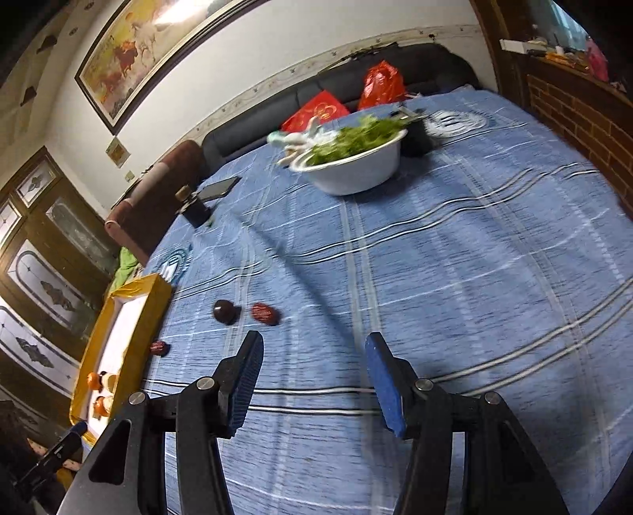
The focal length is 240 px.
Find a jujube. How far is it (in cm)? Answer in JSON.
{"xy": [264, 313], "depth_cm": 22.3}
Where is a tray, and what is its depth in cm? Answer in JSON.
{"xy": [152, 300], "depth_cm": 31.9}
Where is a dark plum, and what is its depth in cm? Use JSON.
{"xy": [224, 310], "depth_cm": 24.8}
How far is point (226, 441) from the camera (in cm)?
16.5
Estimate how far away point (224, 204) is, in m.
0.49
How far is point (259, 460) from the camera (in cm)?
14.4
